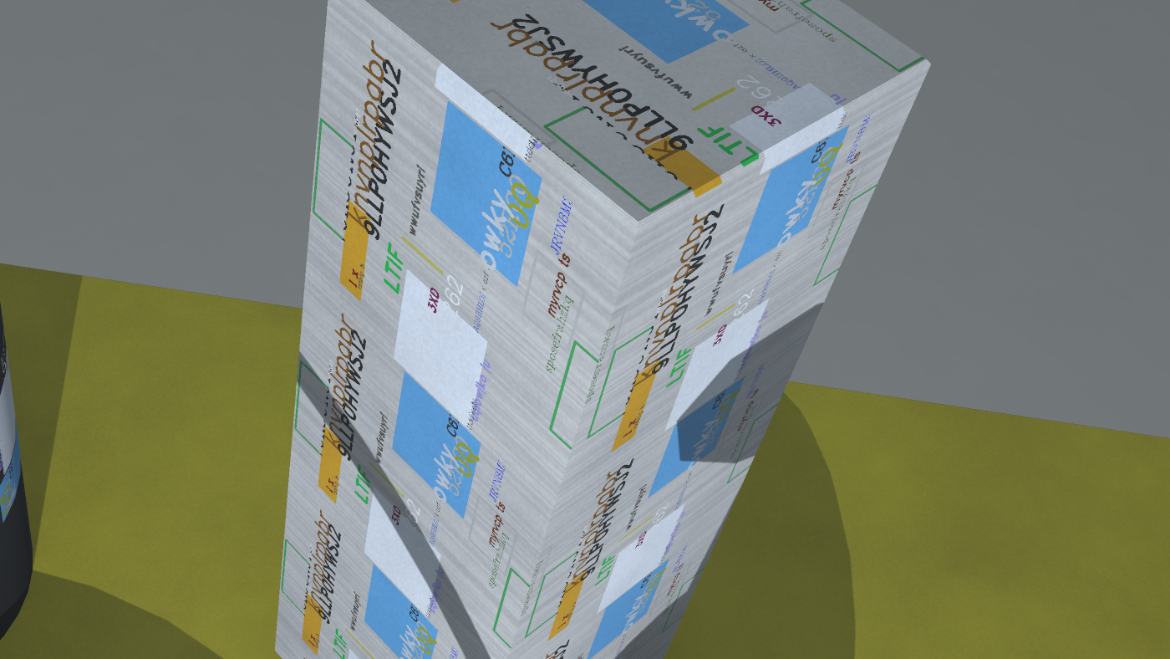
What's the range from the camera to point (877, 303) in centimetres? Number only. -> 154.3
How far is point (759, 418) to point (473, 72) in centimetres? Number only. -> 11.6
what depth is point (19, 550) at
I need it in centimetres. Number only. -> 35.2
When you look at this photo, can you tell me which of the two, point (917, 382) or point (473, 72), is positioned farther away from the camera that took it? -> point (917, 382)
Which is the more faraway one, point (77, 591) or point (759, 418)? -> point (77, 591)
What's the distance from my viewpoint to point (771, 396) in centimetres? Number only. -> 30.0
